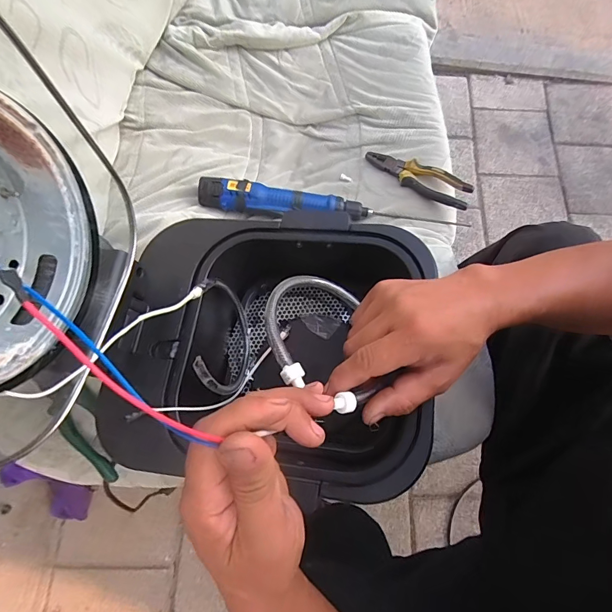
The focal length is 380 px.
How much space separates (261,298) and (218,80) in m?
0.466

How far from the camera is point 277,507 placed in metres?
0.224

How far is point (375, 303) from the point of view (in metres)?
0.325

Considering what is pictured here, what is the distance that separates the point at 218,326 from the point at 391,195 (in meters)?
0.358

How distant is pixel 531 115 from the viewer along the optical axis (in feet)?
3.697

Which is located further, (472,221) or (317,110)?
(472,221)

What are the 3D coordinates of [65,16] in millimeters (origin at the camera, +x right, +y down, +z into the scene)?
(-343, -415, 568)

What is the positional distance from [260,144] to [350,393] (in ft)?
1.881

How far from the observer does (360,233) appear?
415 mm

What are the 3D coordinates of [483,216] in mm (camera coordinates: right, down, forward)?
(513, -256, 1059)

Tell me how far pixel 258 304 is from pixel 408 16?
2.186 ft

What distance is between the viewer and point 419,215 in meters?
0.633

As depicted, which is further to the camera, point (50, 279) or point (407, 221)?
point (407, 221)

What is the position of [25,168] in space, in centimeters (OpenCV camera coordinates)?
(-20.3, -10.0, 29.3)

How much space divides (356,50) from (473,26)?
825 mm

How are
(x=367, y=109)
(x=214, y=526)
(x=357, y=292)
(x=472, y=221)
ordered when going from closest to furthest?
1. (x=214, y=526)
2. (x=357, y=292)
3. (x=367, y=109)
4. (x=472, y=221)

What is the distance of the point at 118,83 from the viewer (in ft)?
2.221

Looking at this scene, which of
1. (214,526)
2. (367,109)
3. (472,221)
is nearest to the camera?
(214,526)

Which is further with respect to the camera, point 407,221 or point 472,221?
point 472,221

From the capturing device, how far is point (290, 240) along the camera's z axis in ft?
1.422

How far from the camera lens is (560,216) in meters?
1.036

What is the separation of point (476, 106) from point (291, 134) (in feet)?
2.501

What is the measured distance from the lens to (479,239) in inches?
40.40
